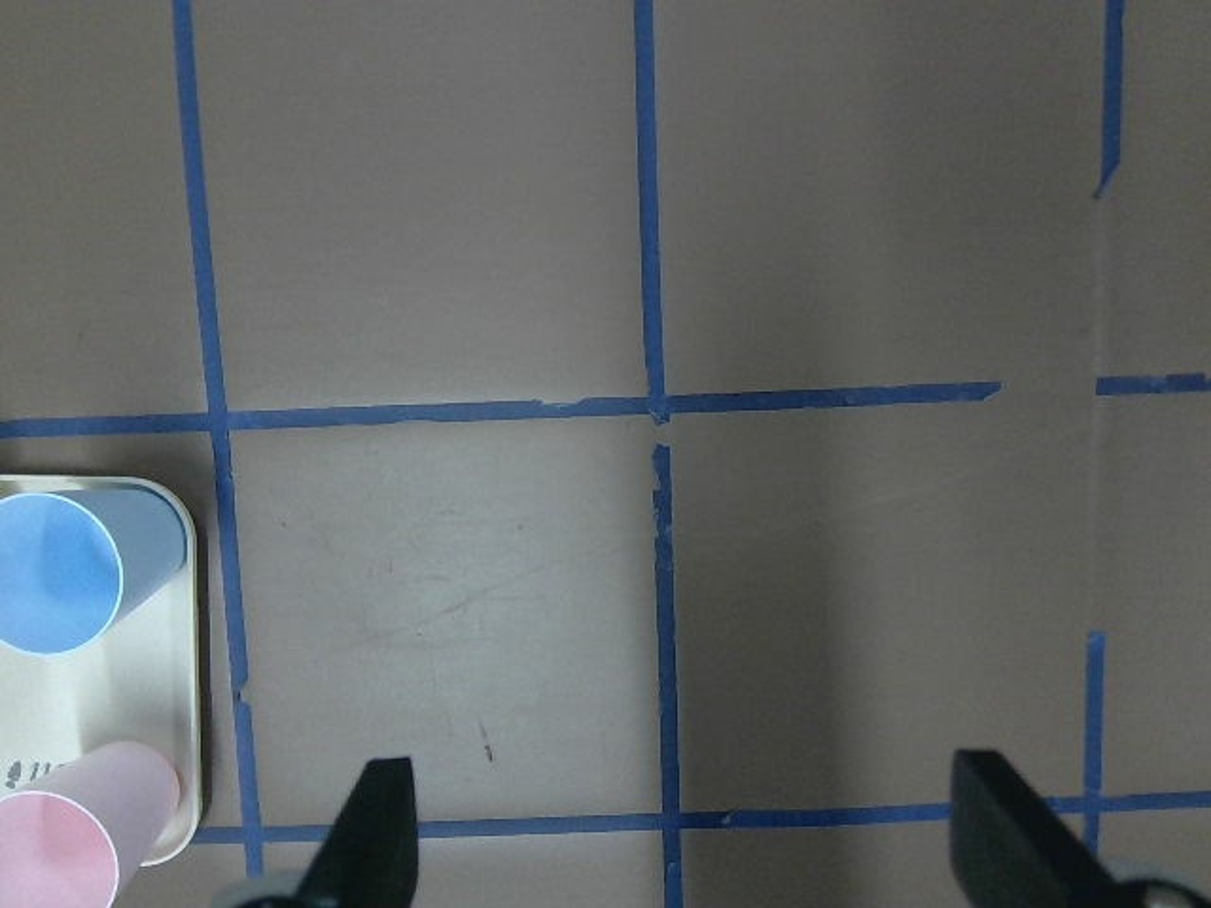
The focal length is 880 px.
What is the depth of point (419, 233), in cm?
46.6
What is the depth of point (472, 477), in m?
0.481
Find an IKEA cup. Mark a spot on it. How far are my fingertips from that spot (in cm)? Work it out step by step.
Where the fingertips would meet: pixel (678, 771), depth: about 16.0 cm
IKEA cup: pixel (86, 557), depth: about 47.0 cm
Forward = object depth - fingertip depth = 47.0 - 16.0 = 31.0 cm
Right of the fingertips: about -29.6 cm
Down from the fingertips: about -0.2 cm
Total distance = sqrt(forward^2 + right^2 + down^2) = sqrt(31.0^2 + (-29.6)^2 + (-0.2)^2) = 42.9 cm
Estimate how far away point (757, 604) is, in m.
0.489
